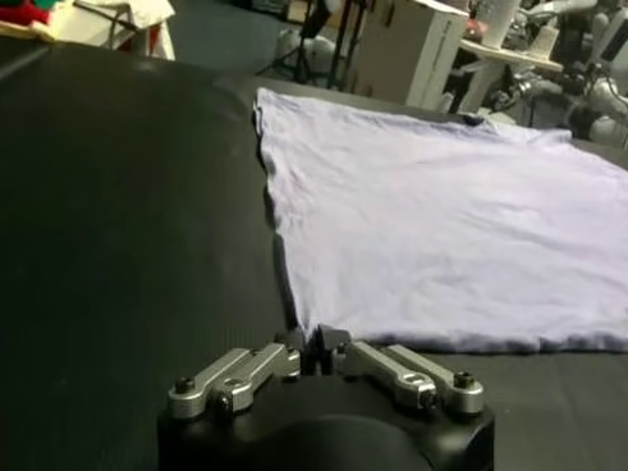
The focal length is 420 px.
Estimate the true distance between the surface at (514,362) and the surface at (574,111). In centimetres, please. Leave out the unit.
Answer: 226.5
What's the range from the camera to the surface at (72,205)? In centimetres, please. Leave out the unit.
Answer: 28.5
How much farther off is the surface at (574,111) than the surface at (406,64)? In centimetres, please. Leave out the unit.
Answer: 69.3
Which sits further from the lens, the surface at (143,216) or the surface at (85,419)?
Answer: surface at (143,216)
